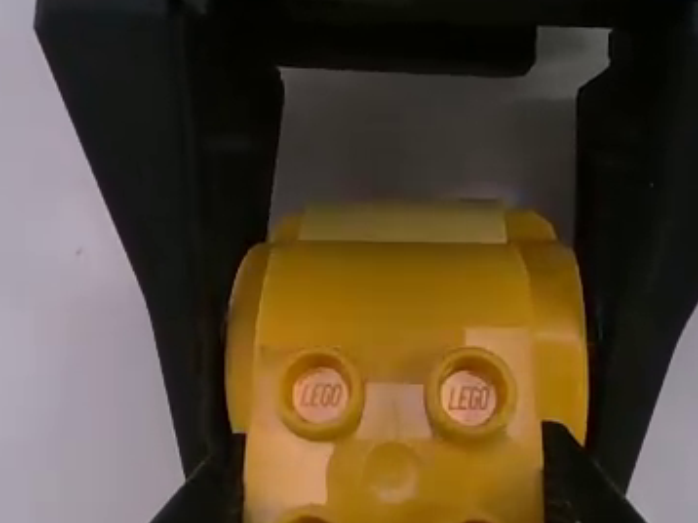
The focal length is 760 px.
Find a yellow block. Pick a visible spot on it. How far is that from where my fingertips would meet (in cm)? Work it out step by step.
Where the fingertips would meet: at (393, 473), depth ≈ 9.5 cm
Yellow block: at (392, 367), depth ≈ 8.3 cm
Forward = object depth - fingertip depth = 8.3 - 9.5 = -1.2 cm
Right of the fingertips ≈ 0.0 cm
Down from the fingertips ≈ -1.6 cm
Straight-line distance = √(forward² + right² + down²) = √((-1.2)² + 0.0² + (-1.6)²) = 2.0 cm
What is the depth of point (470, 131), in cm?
15.8
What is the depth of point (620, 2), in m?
0.09
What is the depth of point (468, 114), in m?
0.16
